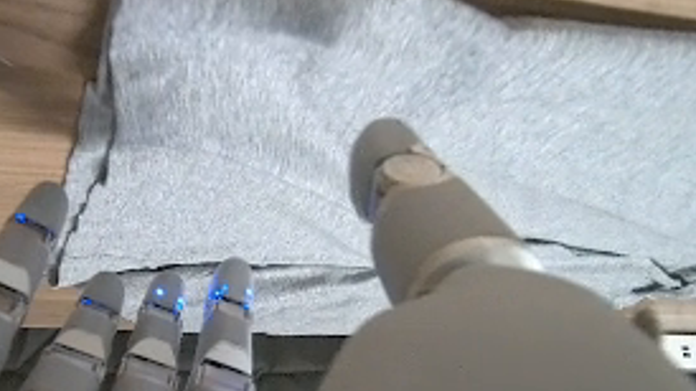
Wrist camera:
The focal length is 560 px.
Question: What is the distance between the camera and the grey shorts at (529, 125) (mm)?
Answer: 235

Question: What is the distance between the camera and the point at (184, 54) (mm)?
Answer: 155

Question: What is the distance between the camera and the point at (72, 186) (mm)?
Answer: 237

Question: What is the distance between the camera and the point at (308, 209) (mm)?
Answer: 298

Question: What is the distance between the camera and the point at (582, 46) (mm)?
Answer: 194

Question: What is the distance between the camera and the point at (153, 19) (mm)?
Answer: 141

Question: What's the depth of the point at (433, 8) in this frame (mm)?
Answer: 167

